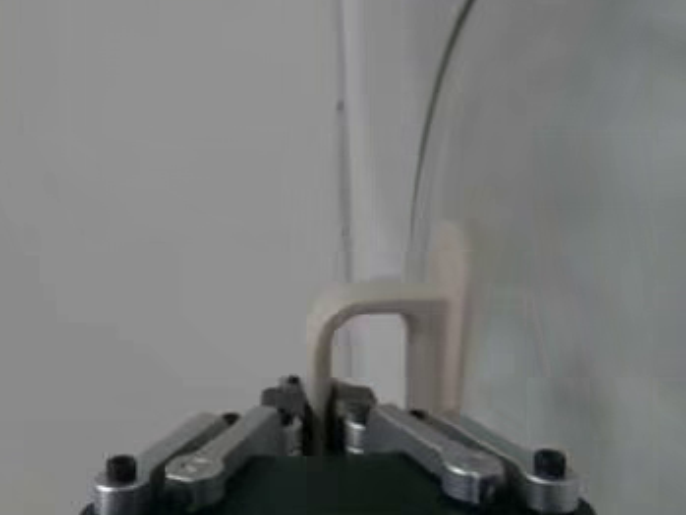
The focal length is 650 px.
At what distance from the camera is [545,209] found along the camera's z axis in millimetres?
255

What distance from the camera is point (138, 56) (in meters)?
0.489

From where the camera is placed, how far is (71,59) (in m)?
0.477

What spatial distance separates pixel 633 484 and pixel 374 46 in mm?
323

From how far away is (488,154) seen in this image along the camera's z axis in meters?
0.295

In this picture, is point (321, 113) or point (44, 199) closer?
point (44, 199)

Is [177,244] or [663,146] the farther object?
[177,244]

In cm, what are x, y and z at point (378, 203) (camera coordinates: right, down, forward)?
(2.4, -3.9, 46.7)

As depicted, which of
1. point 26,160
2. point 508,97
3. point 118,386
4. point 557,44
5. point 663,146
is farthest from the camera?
point 118,386

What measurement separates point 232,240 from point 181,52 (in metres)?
0.157

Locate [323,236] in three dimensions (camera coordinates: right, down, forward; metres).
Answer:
(-0.018, -0.018, 0.553)

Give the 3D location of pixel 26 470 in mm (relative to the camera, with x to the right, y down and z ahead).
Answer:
(-265, 178, 518)

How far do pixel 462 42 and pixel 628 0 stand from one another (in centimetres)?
11.7

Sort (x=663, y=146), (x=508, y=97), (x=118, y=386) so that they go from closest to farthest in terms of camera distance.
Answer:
(x=663, y=146), (x=508, y=97), (x=118, y=386)

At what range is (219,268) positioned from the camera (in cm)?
53.4

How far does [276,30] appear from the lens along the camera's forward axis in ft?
1.683

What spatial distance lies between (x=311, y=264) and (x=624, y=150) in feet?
1.203

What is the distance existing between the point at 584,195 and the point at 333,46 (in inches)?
13.62

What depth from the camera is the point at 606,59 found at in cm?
21.1

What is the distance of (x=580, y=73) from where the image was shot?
22.5 centimetres

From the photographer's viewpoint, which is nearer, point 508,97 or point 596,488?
point 596,488

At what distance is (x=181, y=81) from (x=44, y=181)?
0.134 m

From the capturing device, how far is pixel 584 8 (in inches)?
8.64
